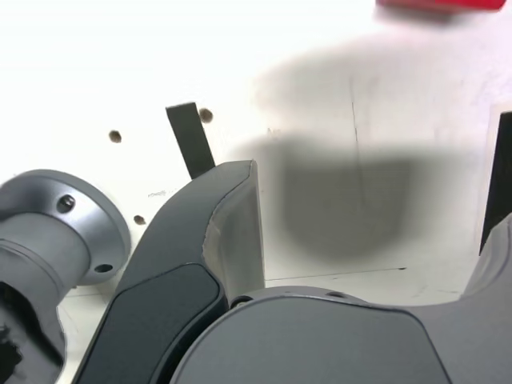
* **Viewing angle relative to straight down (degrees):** 30
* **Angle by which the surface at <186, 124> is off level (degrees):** 0
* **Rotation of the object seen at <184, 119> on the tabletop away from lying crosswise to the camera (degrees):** 76
